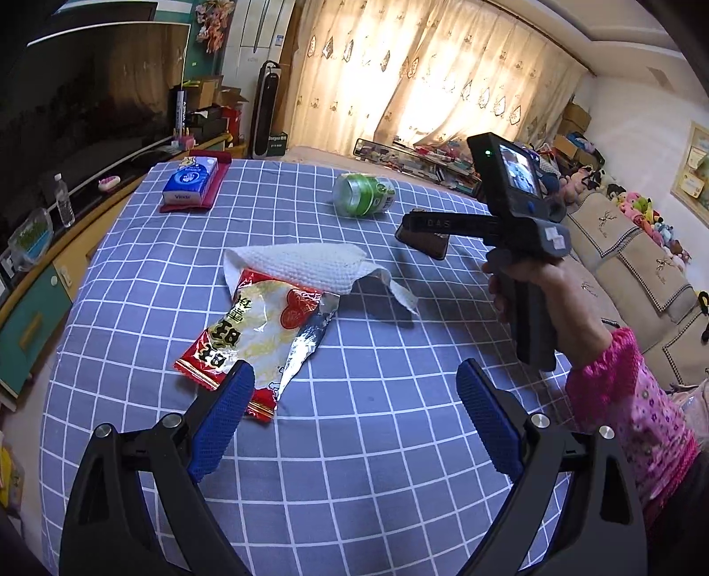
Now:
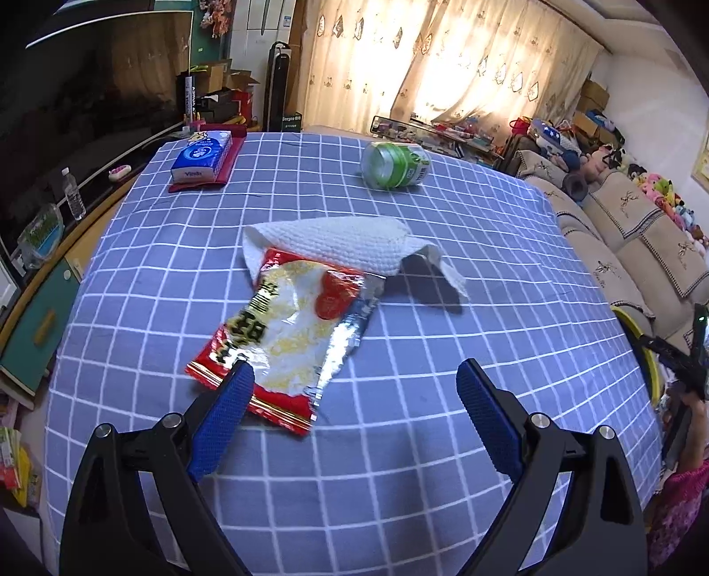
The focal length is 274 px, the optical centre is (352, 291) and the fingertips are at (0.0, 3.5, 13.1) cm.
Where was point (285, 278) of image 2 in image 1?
[257, 294]
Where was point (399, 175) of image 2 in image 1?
[366, 204]
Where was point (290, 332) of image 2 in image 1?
[260, 339]
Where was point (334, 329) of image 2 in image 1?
[296, 338]
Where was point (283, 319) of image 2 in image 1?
[255, 328]
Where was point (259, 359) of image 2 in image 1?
[233, 359]
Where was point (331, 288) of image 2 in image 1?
[294, 303]
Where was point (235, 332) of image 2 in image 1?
[215, 336]
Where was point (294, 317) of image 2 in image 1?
[264, 327]
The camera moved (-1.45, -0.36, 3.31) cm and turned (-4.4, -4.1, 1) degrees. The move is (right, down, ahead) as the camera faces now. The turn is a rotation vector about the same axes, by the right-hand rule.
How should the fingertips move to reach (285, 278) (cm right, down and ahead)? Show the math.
Same point in image 1: (257, 294)
Lens distortion: small
Without the rotation = (257, 294) rotated by (4.4, 4.1, -1) degrees = (278, 275)
Parallax in x = 278 - 285 = -7 px, too small to triangulate
Depth ≈ 16.0 cm
Right of the camera = (x - centre x) * depth / focal length = (285 - 352) * 16.0 / 274 = -3.9 cm
Down from the camera = (y - centre y) * depth / focal length = (278 - 291) * 16.0 / 274 = -0.8 cm
From the fingertips = (right, down, depth) - fingertips = (-3.9, -0.8, 16.0) - (0.0, 3.5, 13.1) = (-3.9, -4.3, 2.9) cm
Between the fingers? no
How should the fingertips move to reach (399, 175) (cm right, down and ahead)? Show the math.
Same point in image 1: (366, 204)
Lens distortion: too large to triangulate
Depth ≈ 28.2 cm
Right of the camera ≈ 5.2 cm
Down from the camera ≈ -12.9 cm
From the fingertips = (right, down, depth) - fingertips = (5.2, -12.9, 28.2) - (0.0, 3.5, 13.1) = (5.2, -16.4, 15.1) cm
Between the fingers? no
